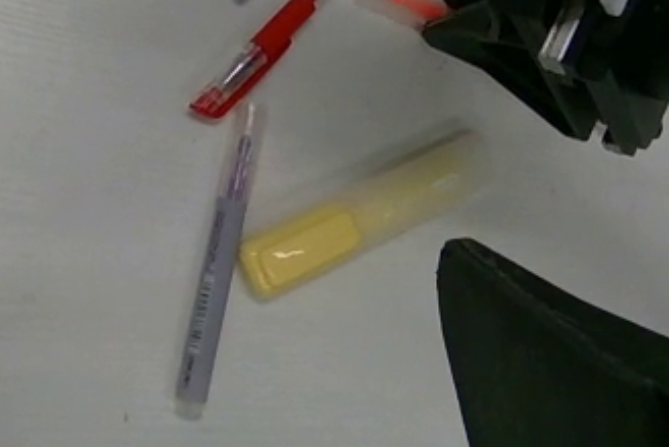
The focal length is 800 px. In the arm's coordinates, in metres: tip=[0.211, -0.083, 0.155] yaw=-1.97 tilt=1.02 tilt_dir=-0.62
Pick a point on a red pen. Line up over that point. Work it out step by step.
Red pen: pixel (274, 39)
Where the gripper would land: (72, 244)
Error right in the picture: about 0.074 m
Error up in the picture: about 0.079 m
Picture right, in the arm's axes = (cos(yaw), sin(yaw)) = (cos(-1.97), sin(-1.97)) = (-0.389, -0.921)
Picture up, in the arm's axes = (-sin(yaw), cos(yaw)) = (0.921, -0.389)
Move = error right * picture right + error up * picture up = 0.074 * (-0.389, -0.921) + 0.079 * (0.921, -0.389) = (0.044, -0.099) m
Goal = tip + move = (0.211, -0.083) + (0.044, -0.099) = (0.255, -0.182) m
Distance to move = sqrt(0.044^2 + (-0.099)^2) = 0.108 m
Lined up before the move (within 0.02 m)? 0.108 >= 0.02, so no
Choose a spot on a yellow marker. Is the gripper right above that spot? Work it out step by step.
Yellow marker: pixel (441, 176)
Where the gripper would land: (72, 244)
Error right in the picture: about 0.152 m
Error up in the picture: about 0.028 m
Picture right, in the arm's axes = (cos(yaw), sin(yaw)) = (cos(-1.97), sin(-1.97)) = (-0.389, -0.921)
Picture up, in the arm's axes = (-sin(yaw), cos(yaw)) = (0.921, -0.389)
Move = error right * picture right + error up * picture up = 0.152 * (-0.389, -0.921) + 0.028 * (0.921, -0.389) = (-0.033, -0.151) m
Goal = tip + move = (0.211, -0.083) + (-0.033, -0.151) = (0.178, -0.234) m
Distance to move = sqrt((-0.033)^2 + (-0.151)^2) = 0.155 m
Lined up (within 0.02 m)? 0.155 >= 0.02, so no
